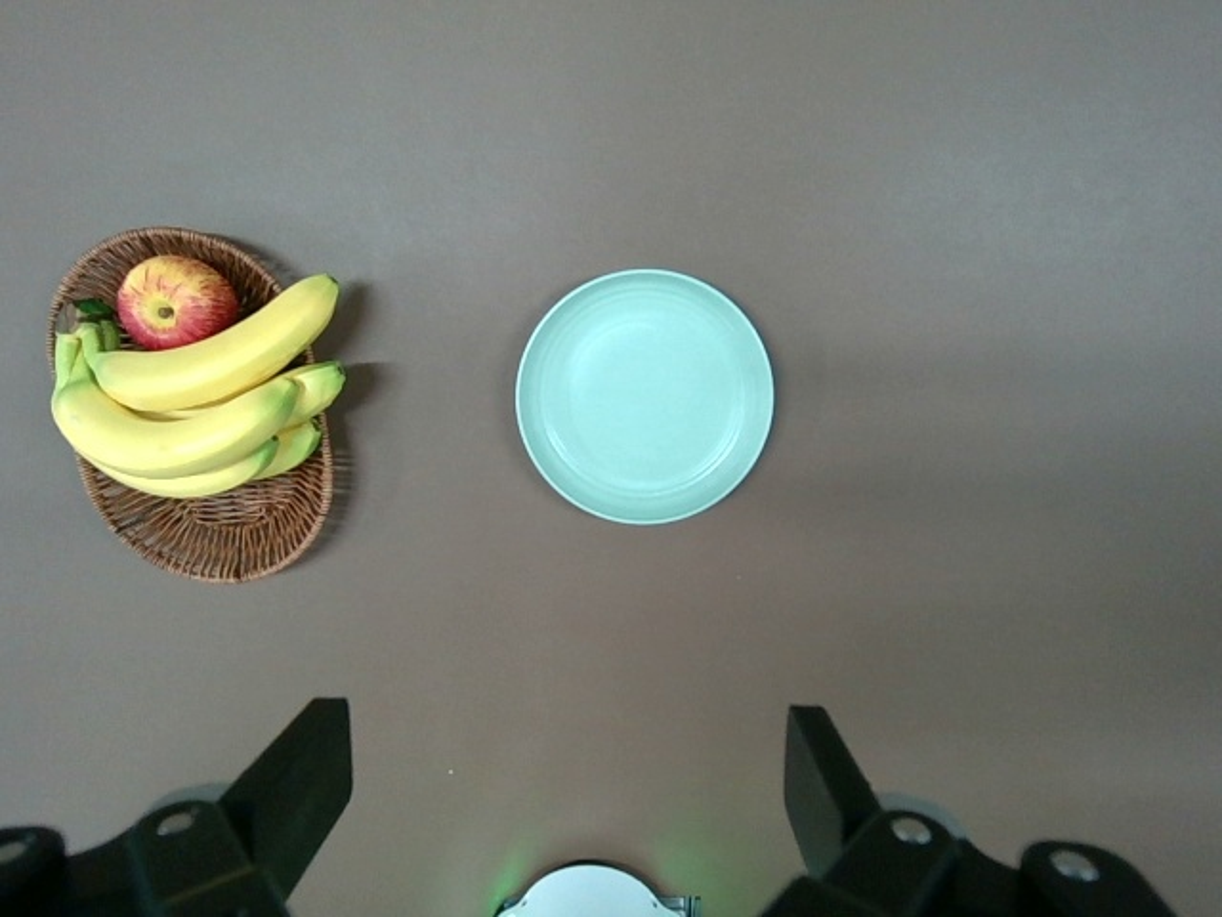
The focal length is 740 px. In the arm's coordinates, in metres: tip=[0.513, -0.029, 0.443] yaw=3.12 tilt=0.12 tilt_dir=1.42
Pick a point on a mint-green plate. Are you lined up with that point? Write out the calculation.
Mint-green plate: pixel (642, 373)
Spot straight below the gripper: (612, 428)
Gap right in the picture ≈ 0.024 m
Gap up in the picture ≈ 0.044 m
Picture right, in the arm's axes = (cos(yaw), sin(yaw)) = (cos(3.12), sin(3.12)) = (-1.000, 0.022)
Picture up, in the arm's axes = (-sin(yaw), cos(yaw)) = (-0.022, -1.000)
Move = gap right × picture right + gap up × picture up = 0.024 × (-1.000, 0.022) + 0.044 × (-0.022, -1.000) = (-0.025, -0.043) m
Goal = tip + move = (0.513, -0.029) + (-0.025, -0.043) = (0.488, -0.072) m
Length of the move = √((-0.025)² + (-0.043)²) = 0.050 m
Lined up (within 0.02 m)? 0.050 ≥ 0.02, so no
